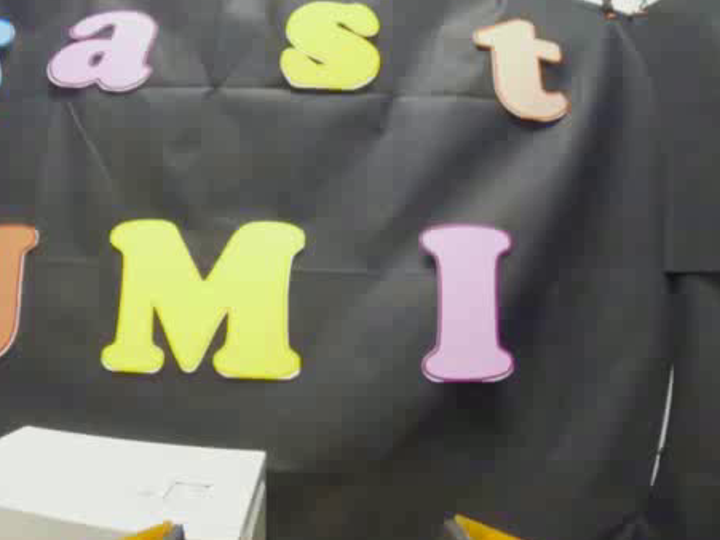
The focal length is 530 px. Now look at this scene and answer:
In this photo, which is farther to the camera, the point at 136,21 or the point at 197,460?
the point at 136,21

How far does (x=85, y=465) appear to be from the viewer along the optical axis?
22.25 inches

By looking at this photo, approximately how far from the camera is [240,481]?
0.601m

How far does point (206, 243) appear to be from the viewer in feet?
2.934

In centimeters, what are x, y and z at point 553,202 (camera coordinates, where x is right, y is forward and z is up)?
(37.4, 93.2, 15.6)

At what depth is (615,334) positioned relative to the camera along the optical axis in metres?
0.916

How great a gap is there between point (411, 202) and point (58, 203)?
65.6 cm

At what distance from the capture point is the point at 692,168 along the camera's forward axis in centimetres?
86.3

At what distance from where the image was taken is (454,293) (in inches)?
35.85

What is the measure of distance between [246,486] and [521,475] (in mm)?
561

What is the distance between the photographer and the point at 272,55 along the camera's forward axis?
934mm

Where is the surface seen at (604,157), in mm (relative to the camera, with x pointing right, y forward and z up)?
(513, 961, 278)

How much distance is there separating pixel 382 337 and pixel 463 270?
0.203m

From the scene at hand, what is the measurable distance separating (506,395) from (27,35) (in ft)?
4.261

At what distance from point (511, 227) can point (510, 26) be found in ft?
1.758

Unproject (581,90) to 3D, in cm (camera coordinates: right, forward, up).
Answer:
(48.7, 97.3, 45.1)

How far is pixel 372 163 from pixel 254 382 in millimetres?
506

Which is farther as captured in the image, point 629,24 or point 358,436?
point 629,24

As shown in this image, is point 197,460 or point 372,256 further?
point 372,256

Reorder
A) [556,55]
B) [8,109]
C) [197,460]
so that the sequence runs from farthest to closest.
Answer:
[556,55] → [8,109] → [197,460]

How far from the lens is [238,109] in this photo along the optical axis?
3.012 feet

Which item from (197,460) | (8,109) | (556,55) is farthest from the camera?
(556,55)

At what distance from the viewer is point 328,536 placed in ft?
2.729
